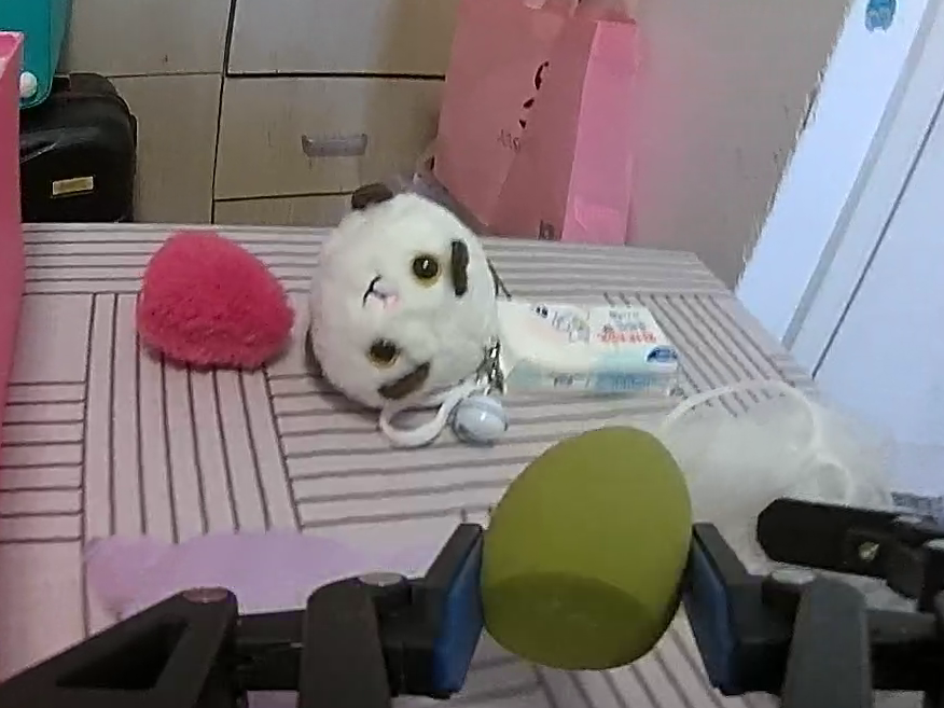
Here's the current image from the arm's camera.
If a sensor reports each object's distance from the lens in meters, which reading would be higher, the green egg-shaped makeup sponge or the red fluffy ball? the red fluffy ball
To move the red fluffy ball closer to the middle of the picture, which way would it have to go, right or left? right
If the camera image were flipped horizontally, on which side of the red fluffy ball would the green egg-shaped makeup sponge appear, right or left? left
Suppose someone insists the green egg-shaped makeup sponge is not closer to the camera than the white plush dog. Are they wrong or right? wrong
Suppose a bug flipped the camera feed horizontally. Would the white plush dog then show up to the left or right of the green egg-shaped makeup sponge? right
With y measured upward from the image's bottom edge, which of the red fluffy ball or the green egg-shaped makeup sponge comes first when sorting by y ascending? the green egg-shaped makeup sponge
